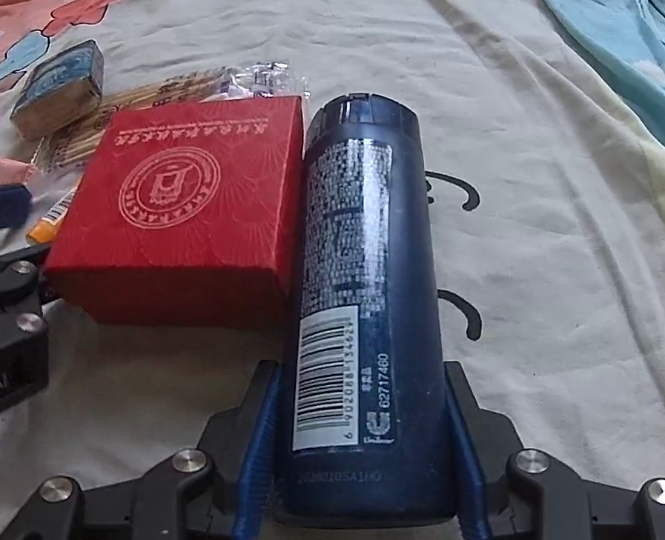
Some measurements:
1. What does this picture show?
A dark blue bottle lies between two gripper fingers on a pale cloth, beside a red box, with a plastic-wrapped bundle of thin sticks and a few other small items behind the box.
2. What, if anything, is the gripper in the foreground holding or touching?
The gripper has its fingers on either side of a dark blue bottle and appears to be gripping it.
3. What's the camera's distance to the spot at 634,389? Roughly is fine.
0.12 m
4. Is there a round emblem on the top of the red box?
Yes, the red box has a round emblem on its top.
